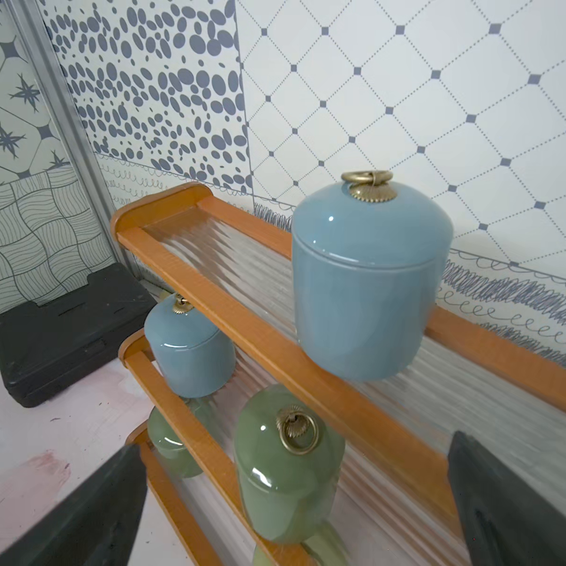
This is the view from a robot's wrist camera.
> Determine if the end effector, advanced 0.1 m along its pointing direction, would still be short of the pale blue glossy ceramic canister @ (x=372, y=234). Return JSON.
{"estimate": false}
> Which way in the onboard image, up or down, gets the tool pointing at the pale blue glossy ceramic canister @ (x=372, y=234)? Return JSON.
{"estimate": "up"}
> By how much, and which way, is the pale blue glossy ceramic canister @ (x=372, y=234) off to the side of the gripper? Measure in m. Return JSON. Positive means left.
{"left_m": -0.031}
